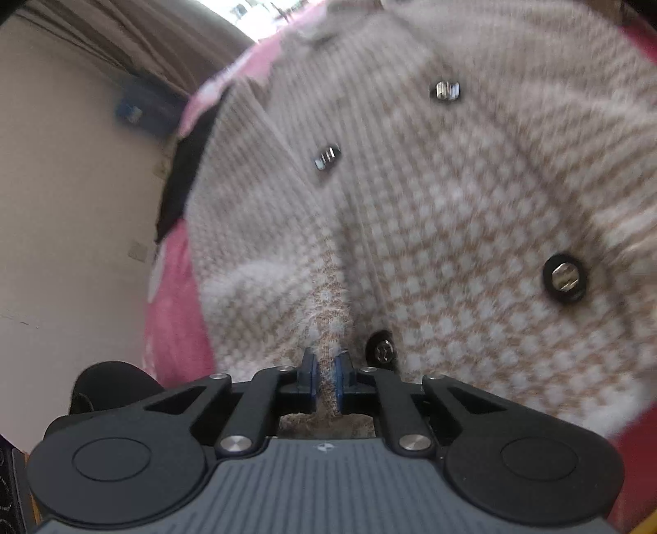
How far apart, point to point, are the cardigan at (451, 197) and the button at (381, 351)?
It comes to 3.7 inches.
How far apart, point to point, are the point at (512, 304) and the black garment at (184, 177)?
It comes to 20.3 inches.
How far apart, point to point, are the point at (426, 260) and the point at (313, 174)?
It comes to 5.1 inches.
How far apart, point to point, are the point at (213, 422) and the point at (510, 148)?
It comes to 7.5 inches.
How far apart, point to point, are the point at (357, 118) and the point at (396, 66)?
It comes to 2.8 inches.
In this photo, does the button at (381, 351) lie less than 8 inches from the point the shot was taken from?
Yes
